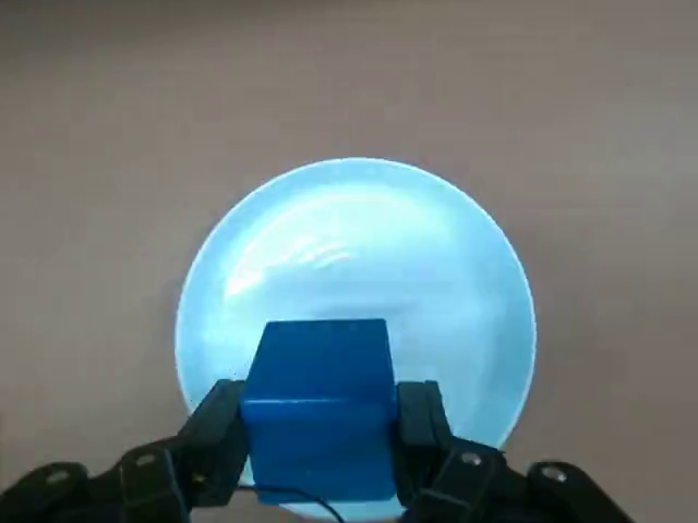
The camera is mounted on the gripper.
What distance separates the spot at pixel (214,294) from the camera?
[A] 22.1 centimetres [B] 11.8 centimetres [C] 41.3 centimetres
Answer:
A
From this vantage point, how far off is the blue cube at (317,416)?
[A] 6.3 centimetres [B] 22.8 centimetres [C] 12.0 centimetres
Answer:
C
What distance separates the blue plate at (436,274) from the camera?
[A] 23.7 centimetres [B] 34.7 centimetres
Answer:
A
